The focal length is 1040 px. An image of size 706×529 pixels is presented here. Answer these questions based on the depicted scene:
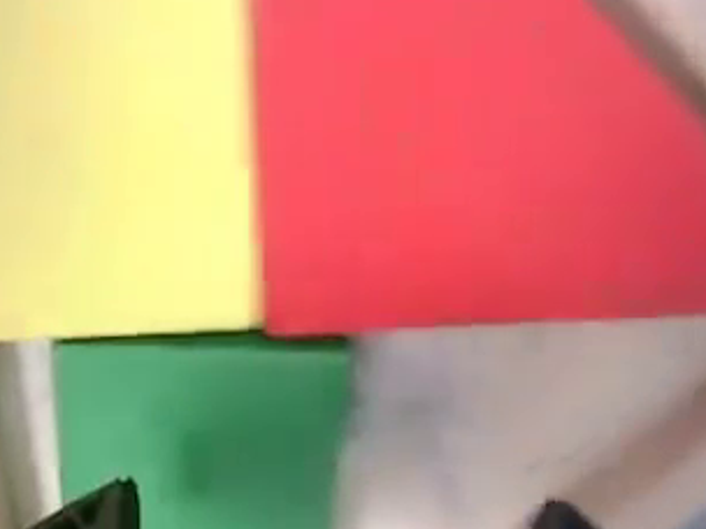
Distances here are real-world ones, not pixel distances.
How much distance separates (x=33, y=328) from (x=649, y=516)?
3.23 inches

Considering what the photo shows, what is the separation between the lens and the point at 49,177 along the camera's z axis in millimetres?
113

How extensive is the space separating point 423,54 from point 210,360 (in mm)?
42

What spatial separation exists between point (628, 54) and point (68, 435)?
0.077m

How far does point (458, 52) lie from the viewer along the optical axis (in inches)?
4.44

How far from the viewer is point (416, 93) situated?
114 millimetres

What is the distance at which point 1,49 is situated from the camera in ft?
0.354

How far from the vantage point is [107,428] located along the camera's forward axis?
125 millimetres

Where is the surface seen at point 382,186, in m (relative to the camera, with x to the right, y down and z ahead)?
(0.003, -0.008, 0.117)

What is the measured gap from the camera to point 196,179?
115 millimetres

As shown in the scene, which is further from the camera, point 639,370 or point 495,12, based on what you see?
point 639,370

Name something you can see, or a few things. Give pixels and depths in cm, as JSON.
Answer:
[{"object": "green square", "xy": [207, 460], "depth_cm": 12.8}]

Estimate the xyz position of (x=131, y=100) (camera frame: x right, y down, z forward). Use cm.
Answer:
(-2.4, -1.7, 11.1)

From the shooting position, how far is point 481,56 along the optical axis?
0.113 m

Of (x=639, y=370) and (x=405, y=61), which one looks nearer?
(x=405, y=61)

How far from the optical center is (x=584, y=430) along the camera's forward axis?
0.466 ft
